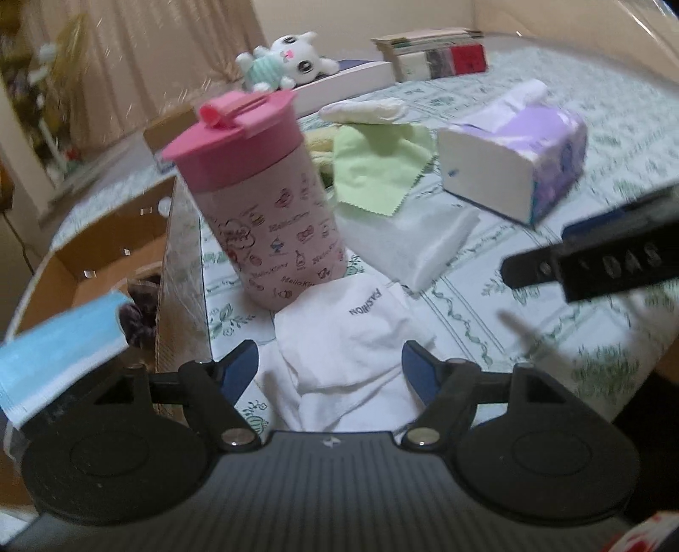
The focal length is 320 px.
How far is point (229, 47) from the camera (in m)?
1.616
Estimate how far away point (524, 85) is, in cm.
23.2
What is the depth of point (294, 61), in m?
0.523
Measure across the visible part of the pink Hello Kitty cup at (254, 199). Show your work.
Actual span ≈ 7.5 cm
Edges: (209, 224), (315, 167)
Span in pixels = √((315 − 209)² + (224 − 167)²) = 120 px
